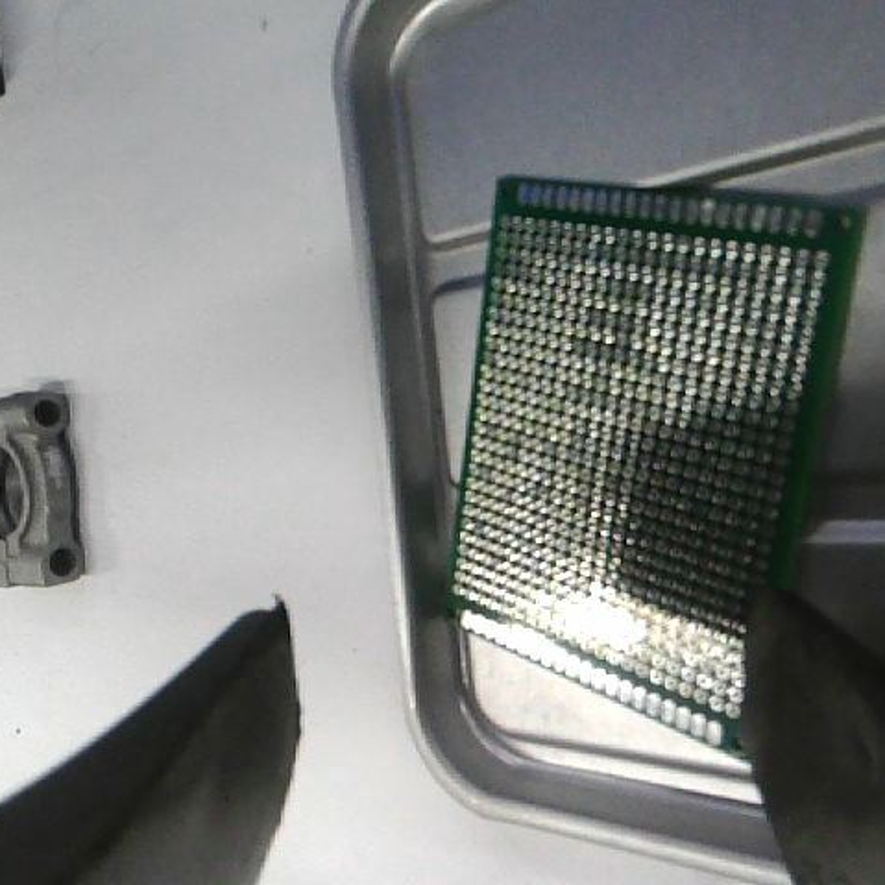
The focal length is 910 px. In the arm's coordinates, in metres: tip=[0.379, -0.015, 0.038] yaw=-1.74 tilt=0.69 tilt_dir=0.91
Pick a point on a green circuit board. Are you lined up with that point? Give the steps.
Green circuit board: at (660, 344)
Going straight down, the gripper lands at: (638, 615)
Gap right in the picture ~ 0.005 m
Gap up in the picture ~ 0.041 m
Picture right, in the arm's axes = (cos(yaw), sin(yaw)) = (cos(-1.74), sin(-1.74)) = (-0.168, -0.986)
Picture up, in the arm's axes = (-sin(yaw), cos(yaw)) = (0.986, -0.168)
Move = gap right * picture right + gap up * picture up = 0.005 * (-0.168, -0.986) + 0.041 * (0.986, -0.168) = (0.040, -0.012) m
Goal = tip + move = (0.379, -0.015) + (0.040, -0.012) = (0.419, -0.027) m
Distance to move = sqrt(0.040**2 + (-0.012)**2) = 0.042 m
Lined up (within 0.02 m)? 0.042 >= 0.02, so no
